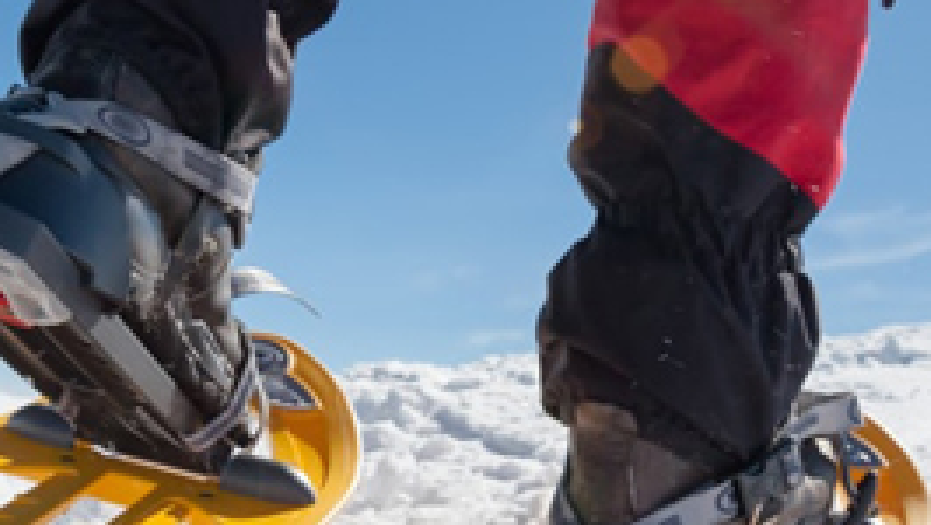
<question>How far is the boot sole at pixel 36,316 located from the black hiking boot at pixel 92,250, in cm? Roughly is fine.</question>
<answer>5</answer>
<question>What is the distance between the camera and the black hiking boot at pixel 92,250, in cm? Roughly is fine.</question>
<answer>78</answer>
